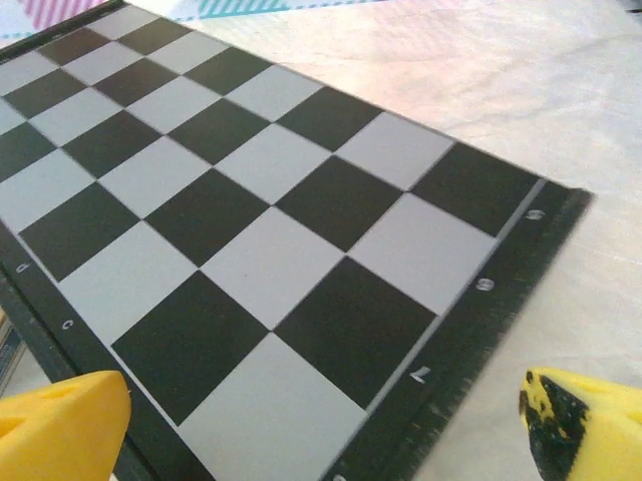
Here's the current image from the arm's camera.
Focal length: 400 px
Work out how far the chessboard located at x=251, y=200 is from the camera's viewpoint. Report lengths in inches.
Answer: approximately 6.6 in
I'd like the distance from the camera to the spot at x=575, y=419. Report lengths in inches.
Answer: approximately 2.9 in
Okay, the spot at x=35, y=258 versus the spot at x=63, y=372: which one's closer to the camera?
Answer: the spot at x=63, y=372
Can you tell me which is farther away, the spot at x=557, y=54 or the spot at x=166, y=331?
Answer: the spot at x=557, y=54
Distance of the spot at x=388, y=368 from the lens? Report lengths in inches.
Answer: approximately 4.8 in
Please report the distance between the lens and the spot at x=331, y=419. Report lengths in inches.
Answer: approximately 4.5 in
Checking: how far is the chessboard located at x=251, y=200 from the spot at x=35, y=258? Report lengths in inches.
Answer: approximately 3.6 in
